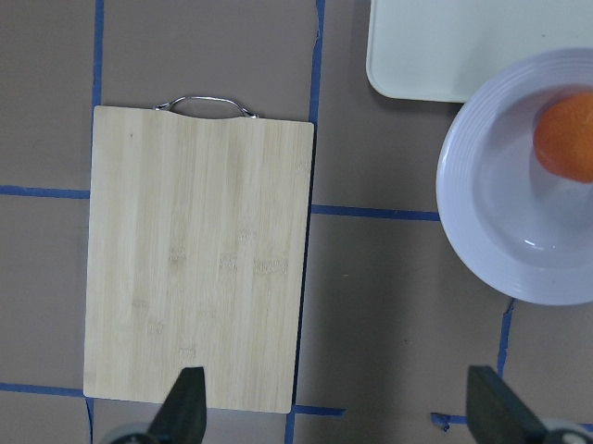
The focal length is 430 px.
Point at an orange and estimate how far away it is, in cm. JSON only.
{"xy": [562, 138], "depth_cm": 38.8}
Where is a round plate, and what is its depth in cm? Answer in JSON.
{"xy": [517, 221], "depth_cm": 46.1}
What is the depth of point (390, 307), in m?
0.495
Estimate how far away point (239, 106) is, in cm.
47.7
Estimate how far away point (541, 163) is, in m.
0.443
